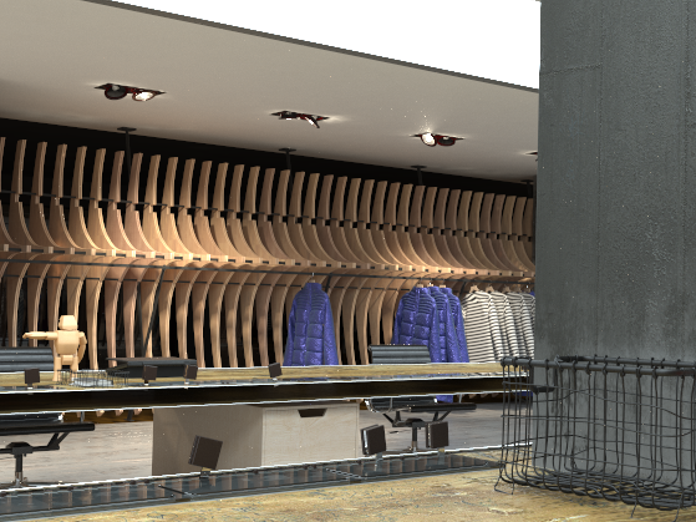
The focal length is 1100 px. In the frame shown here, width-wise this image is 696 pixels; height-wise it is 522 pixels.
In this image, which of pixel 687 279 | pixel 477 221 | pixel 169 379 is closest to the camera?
pixel 687 279

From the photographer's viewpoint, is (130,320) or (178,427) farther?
(130,320)

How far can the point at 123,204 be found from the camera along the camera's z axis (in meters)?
17.5

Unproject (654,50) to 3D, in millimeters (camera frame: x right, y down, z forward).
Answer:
(684, -470, 2428)

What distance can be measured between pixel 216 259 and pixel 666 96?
8.20 metres

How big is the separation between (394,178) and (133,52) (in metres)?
8.19

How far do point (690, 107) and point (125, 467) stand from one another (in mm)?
5903

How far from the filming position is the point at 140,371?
5.41 meters

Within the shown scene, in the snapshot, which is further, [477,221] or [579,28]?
[477,221]

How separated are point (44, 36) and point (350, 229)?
5.45 m

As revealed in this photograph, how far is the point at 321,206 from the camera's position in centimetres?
1194

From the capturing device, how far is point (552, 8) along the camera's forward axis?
2.69 meters

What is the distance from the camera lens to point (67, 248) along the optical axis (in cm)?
946

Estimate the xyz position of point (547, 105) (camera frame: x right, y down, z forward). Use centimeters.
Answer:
(49, -38, 269)

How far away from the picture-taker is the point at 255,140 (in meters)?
11.3

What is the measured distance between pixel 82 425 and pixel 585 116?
3.86 meters

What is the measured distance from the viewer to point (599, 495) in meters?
2.13

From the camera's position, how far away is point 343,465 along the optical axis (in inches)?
101

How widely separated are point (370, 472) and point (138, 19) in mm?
4743

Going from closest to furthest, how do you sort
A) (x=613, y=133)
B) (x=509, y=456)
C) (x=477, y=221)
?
(x=613, y=133) → (x=509, y=456) → (x=477, y=221)

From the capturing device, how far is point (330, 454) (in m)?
5.50

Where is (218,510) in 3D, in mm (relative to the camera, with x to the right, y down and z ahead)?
(-237, 459, 2053)

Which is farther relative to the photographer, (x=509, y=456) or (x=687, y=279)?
(x=509, y=456)
